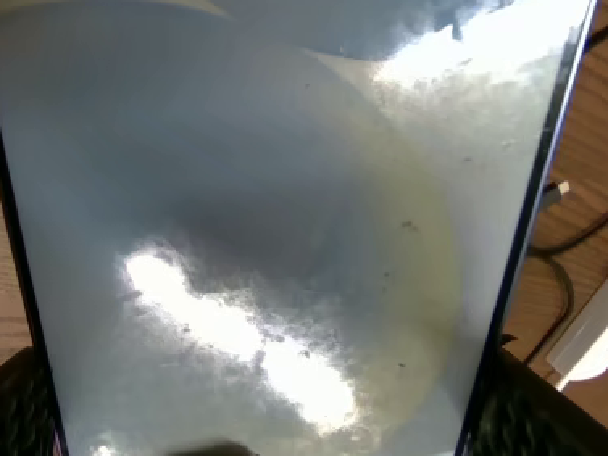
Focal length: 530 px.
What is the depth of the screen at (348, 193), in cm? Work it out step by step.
Physical size ≈ 7.6 cm
Endpoints: (2, 193), (541, 193)
Size in pixels = 541 - 2 = 539 px
Depth = focal length * physical size / size in pixels = 530 * 7.6 / 539 = 7.5 cm
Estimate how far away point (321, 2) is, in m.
0.063
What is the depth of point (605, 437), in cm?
6.3
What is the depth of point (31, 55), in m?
0.066
